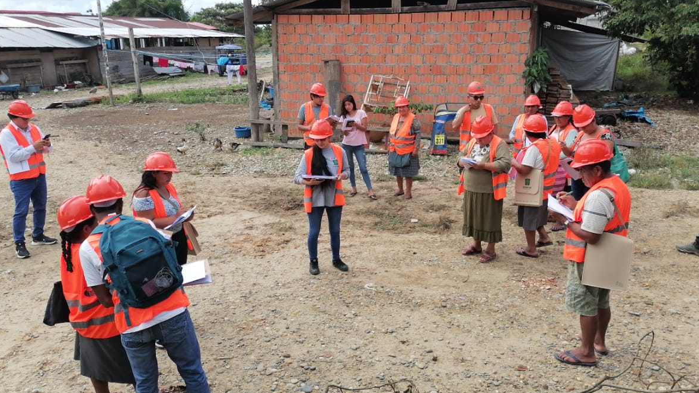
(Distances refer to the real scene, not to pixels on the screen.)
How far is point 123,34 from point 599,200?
106 ft

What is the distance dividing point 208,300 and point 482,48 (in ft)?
27.4

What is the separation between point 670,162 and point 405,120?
5633 millimetres

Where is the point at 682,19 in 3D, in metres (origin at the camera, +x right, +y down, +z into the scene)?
(9.32, -4.95, 14.98)

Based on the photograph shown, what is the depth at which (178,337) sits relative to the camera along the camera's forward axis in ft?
10.2

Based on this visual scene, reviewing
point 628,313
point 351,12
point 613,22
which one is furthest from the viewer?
point 613,22

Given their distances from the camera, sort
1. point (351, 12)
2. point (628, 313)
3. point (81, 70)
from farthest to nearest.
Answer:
1. point (81, 70)
2. point (351, 12)
3. point (628, 313)

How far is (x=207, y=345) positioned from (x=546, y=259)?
3810mm

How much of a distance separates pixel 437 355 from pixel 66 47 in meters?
28.6

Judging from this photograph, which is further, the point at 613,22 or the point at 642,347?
the point at 613,22

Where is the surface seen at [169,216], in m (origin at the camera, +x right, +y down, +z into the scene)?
(-1.41, 0.15, 4.25)

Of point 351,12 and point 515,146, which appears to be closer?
point 515,146

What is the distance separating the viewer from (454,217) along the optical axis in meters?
7.70

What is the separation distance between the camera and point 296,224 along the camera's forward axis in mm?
7566

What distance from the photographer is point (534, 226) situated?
238 inches

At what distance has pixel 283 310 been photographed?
16.6 feet

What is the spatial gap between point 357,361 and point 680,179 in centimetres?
767

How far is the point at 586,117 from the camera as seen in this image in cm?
582

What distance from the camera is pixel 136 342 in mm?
3084

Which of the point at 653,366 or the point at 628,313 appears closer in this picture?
the point at 653,366

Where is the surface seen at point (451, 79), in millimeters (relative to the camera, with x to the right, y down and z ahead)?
(2214, -2534, 11679)

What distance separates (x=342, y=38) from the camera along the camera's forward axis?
39.8ft

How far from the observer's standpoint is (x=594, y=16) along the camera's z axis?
2600 cm
